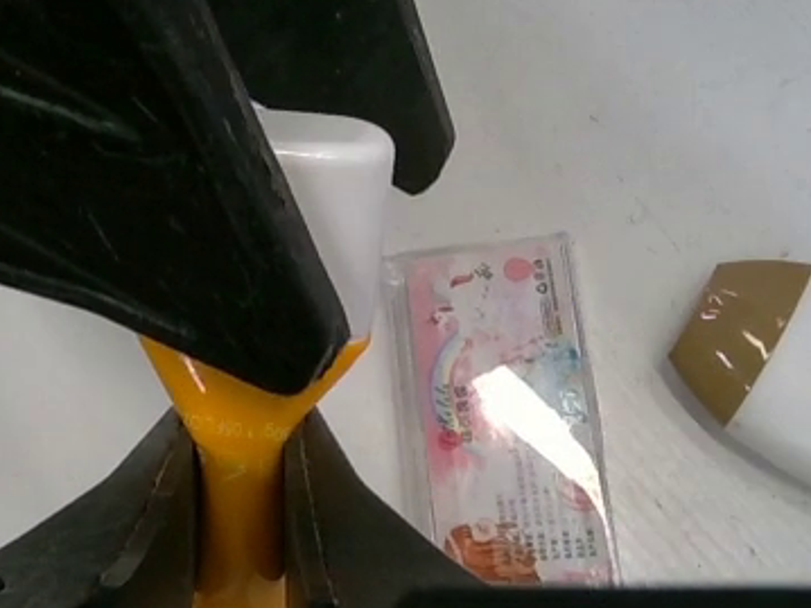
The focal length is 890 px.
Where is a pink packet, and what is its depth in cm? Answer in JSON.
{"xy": [500, 455], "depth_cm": 27.5}
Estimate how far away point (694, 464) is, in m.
0.274
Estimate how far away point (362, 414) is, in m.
0.304
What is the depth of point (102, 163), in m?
0.097
